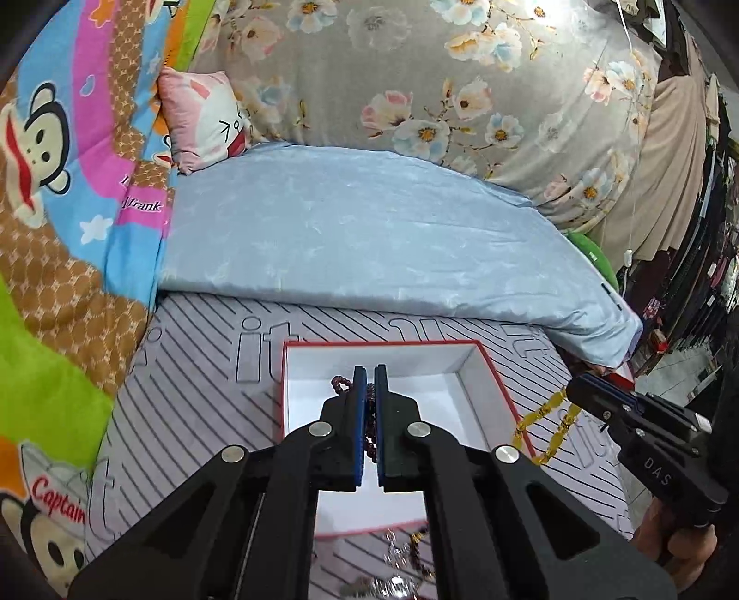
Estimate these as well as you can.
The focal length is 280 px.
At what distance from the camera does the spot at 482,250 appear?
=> 60.9 centimetres
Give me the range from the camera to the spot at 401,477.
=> 6.3 centimetres
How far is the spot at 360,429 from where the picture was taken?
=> 8.0 centimetres
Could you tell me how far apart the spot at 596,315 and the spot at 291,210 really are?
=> 74.1 centimetres
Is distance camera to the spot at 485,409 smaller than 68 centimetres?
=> yes
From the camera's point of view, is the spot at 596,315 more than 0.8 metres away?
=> no
